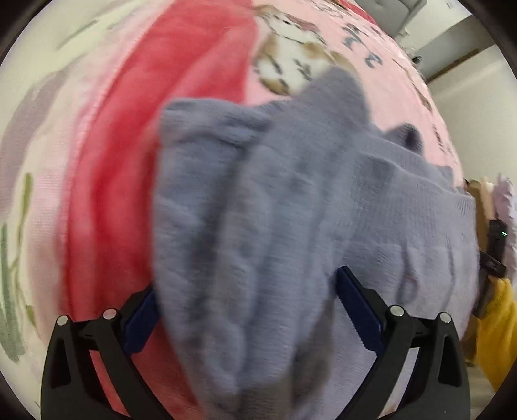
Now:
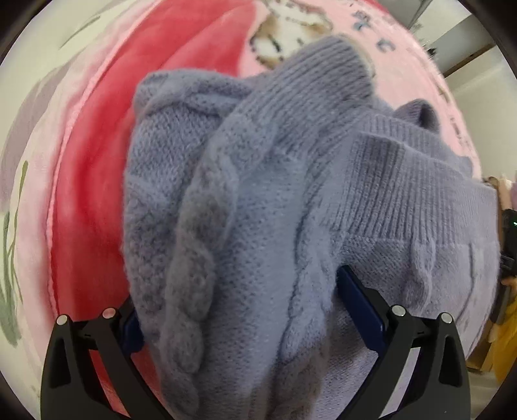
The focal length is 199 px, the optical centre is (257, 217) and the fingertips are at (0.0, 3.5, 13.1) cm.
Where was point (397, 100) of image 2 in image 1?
[384, 117]
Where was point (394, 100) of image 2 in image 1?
[382, 117]
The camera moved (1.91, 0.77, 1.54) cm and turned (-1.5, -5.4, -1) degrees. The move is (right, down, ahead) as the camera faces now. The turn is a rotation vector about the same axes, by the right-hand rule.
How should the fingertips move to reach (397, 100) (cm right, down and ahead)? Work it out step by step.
Same point in image 1: (384, 117)
Lens distortion: too large to triangulate
Depth by eye ≈ 17.6 cm
Right of the camera ≈ 18.3 cm
Down from the camera ≈ -15.2 cm
From the fingertips = (right, down, depth) − fingertips = (18.3, -15.2, 17.6) − (0.0, 3.5, 13.1) = (18.3, -18.7, 4.5) cm
If I closed now, would that point be between the fingertips? no
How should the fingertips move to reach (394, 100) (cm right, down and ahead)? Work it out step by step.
Same point in image 1: (382, 117)
Lens distortion: too large to triangulate
Depth by eye ≈ 17.4 cm
Right of the camera ≈ 17.5 cm
Down from the camera ≈ -14.9 cm
From the fingertips = (right, down, depth) − fingertips = (17.5, -14.9, 17.4) − (0.0, 3.5, 13.1) = (17.5, -18.4, 4.3) cm
If I closed now, would that point be between the fingertips? no
